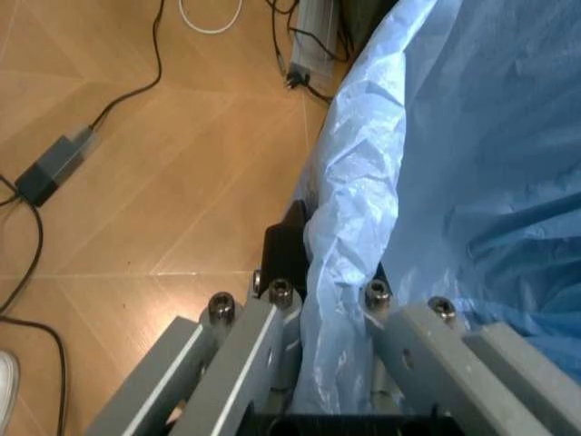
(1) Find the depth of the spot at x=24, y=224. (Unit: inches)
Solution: 25.3 inches
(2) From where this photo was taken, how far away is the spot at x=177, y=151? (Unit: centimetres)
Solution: 77.3 centimetres
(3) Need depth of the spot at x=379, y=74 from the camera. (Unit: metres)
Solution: 0.113 metres
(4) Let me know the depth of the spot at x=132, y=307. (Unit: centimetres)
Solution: 64.4 centimetres
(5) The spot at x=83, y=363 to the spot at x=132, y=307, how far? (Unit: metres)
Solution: 0.118 metres
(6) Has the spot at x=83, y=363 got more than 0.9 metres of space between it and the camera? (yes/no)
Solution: no
